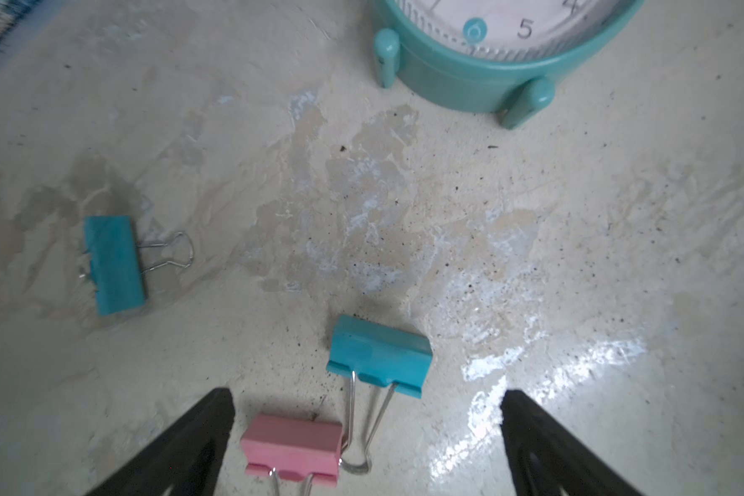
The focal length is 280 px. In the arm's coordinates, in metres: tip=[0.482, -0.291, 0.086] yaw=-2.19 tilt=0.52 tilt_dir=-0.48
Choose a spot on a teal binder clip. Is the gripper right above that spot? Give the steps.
Teal binder clip: at (378, 354)
Spot straight below the gripper: (377, 356)
Gap right in the image ≈ 0.001 m
Gap up in the image ≈ 0.001 m
Image right, in the arm's axes = (cos(yaw), sin(yaw)) = (cos(-2.19), sin(-2.19)) = (-0.580, -0.814)
Image up, in the arm's axes = (-sin(yaw), cos(yaw)) = (0.814, -0.580)
Move = gap right × image right + gap up × image up = 0.001 × (-0.580, -0.814) + 0.001 × (0.814, -0.580) = (0.000, -0.001) m
New position = tip + move = (0.482, -0.291) + (0.000, -0.001) = (0.482, -0.292) m
Length of the move = √(0.000² + (-0.001)²) = 0.001 m
Lined up (within 0.02 m)? 0.001 < 0.02, so yes
